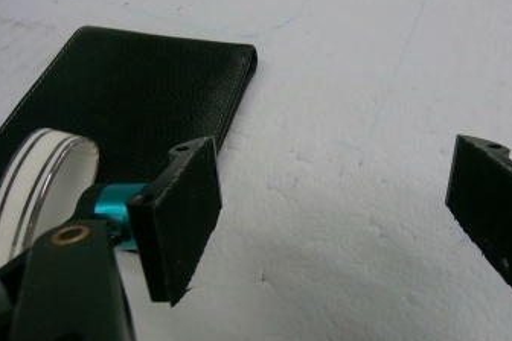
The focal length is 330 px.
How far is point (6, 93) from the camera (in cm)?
17.8
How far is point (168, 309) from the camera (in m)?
0.117
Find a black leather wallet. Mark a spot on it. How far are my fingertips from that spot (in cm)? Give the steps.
Where the fingertips would meet: at (333, 194), depth ~ 11.2 cm
Black leather wallet: at (137, 90), depth ~ 15.8 cm
Ahead = object depth - fingertip depth = 15.8 - 11.2 = 4.6 cm
Right of the fingertips ~ -9.0 cm
Down from the fingertips ~ -4.7 cm
Total distance = sqrt(ahead**2 + right**2 + down**2) = sqrt(4.6**2 + (-9.0)**2 + (-4.7)**2) = 11.1 cm
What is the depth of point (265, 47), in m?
0.192
